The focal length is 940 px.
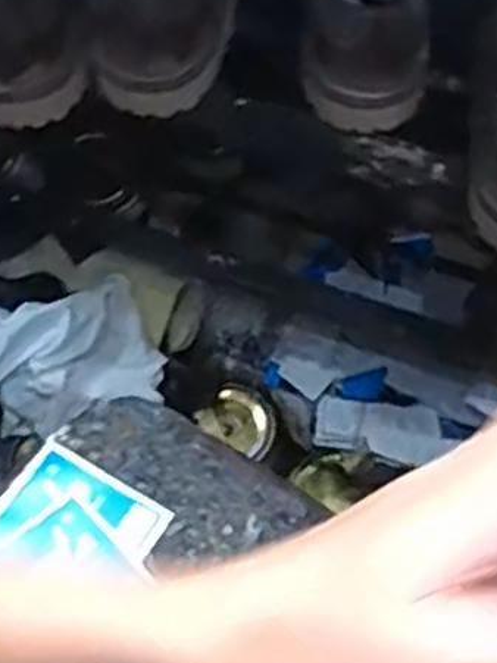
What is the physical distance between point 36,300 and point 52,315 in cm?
2.4

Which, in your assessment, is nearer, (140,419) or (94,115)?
(140,419)

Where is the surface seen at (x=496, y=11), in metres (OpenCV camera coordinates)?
(0.174, -0.224, 0.665)

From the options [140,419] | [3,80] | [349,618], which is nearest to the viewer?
[349,618]

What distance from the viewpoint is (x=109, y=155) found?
102.7 cm

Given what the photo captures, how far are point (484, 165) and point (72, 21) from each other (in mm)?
291

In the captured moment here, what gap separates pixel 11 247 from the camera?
102.5 centimetres

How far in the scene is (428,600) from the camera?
18.9cm

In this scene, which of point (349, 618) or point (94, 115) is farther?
point (94, 115)

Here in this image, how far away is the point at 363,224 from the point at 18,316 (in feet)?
1.213

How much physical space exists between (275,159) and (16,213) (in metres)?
0.280

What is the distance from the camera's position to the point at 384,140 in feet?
2.184

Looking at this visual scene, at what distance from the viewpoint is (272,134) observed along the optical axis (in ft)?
3.230

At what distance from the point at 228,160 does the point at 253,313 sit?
0.169 meters

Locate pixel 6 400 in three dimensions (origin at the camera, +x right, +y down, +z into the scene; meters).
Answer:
(-0.236, 0.068, 0.929)

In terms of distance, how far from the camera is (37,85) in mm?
661

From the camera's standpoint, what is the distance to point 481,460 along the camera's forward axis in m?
0.218

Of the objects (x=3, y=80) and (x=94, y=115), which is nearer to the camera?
(x=3, y=80)

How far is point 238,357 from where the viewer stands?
0.988m

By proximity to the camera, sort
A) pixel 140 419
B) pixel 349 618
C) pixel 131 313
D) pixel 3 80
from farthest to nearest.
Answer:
pixel 131 313
pixel 3 80
pixel 140 419
pixel 349 618

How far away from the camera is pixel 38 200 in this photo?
1025 millimetres

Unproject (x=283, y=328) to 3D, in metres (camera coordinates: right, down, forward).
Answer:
(0.037, -0.003, 1.002)

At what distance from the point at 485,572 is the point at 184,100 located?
0.550 m
